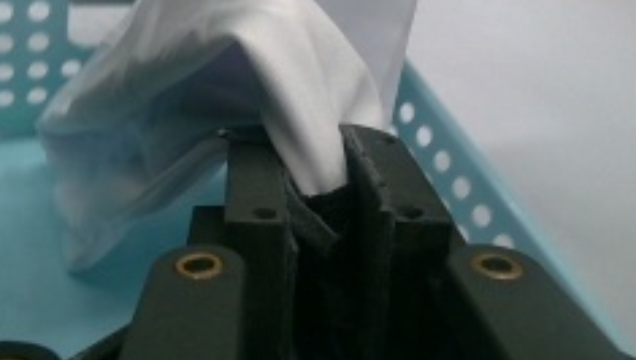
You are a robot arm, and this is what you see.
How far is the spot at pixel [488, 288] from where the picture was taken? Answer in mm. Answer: 72
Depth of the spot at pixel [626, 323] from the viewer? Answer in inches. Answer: 14.2
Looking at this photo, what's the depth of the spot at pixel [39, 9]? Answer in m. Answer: 0.235
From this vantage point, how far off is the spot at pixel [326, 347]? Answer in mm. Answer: 86
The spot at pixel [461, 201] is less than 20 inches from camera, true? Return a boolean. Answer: True
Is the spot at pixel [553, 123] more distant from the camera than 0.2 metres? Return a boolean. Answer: True
